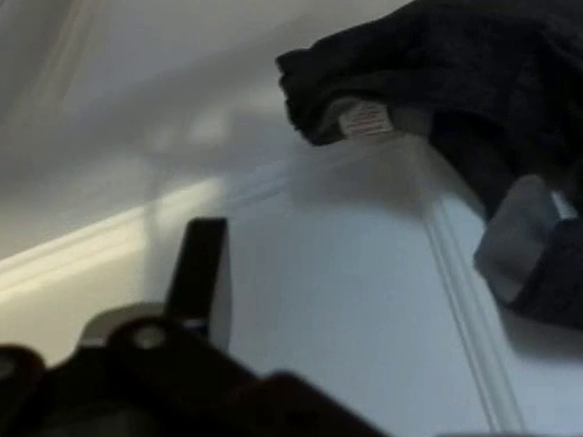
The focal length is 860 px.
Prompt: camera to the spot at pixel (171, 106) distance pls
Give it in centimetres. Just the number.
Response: 59.4

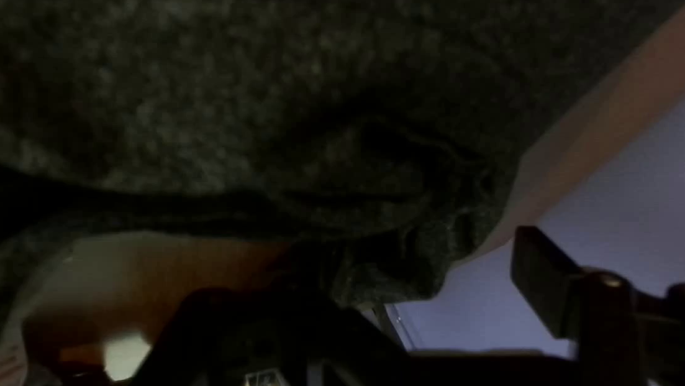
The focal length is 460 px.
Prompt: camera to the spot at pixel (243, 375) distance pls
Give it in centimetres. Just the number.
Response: 11.5

